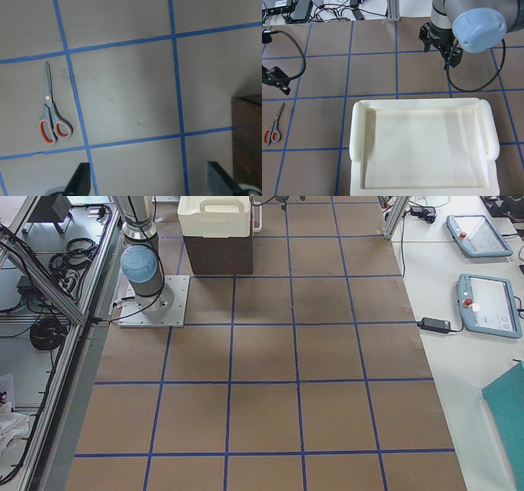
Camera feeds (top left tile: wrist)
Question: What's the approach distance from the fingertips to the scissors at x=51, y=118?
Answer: 29.9 cm

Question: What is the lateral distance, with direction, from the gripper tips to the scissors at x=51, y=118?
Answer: left: 20.9 cm

